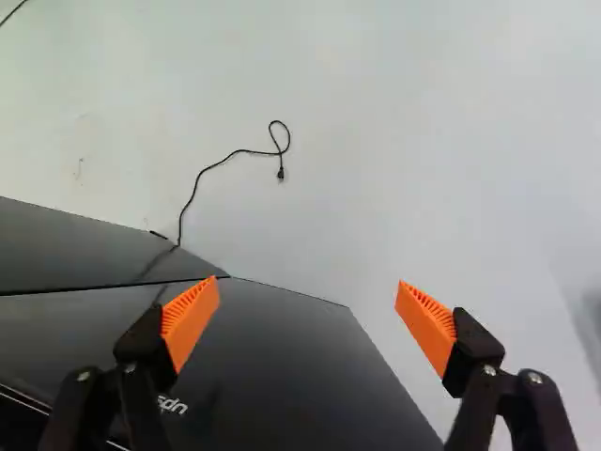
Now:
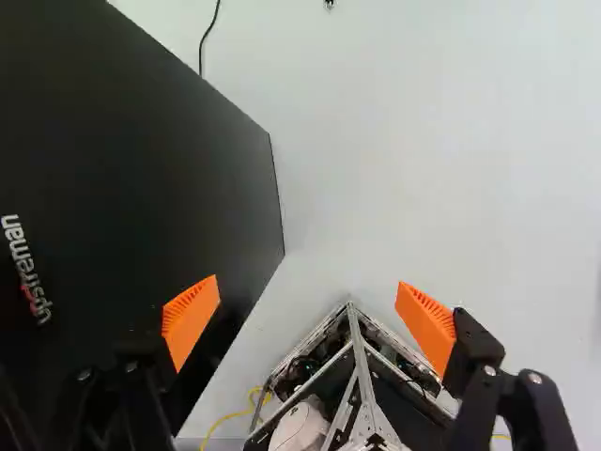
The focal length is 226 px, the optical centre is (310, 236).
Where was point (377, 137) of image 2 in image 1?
[335, 271]
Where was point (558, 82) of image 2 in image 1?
[473, 208]
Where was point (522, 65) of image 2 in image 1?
[439, 201]
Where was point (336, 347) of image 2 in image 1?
out of view
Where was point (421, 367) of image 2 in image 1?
out of view
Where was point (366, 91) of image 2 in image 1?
[319, 236]
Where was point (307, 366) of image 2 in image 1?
out of view
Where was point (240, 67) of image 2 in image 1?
[213, 228]
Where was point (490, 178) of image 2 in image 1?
[445, 294]
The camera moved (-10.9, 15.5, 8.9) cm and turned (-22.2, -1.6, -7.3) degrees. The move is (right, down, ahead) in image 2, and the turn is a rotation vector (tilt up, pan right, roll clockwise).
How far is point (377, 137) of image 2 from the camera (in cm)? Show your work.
Same point in image 1: (335, 271)
Lens distortion: small
With the camera's turn undone = (335, 271) rotated by (22.2, 1.6, 7.3) degrees = (343, 186)
Disparity in y = 186 - 137 = 49 px
Pixels from centre = 186 - 236 = -50 px
Depth = (focal length * move down - pixels from centre * move ahead) / disparity = (226 * 15.5 - (-50) * 8.9) / 49 = (3503 - (-445)) / 49 = 3948 / 49 = 80.6 cm
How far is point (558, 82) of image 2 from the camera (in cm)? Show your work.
Same point in image 1: (473, 208)
Lens distortion: too large to triangulate
Depth ≈ 71.5 cm
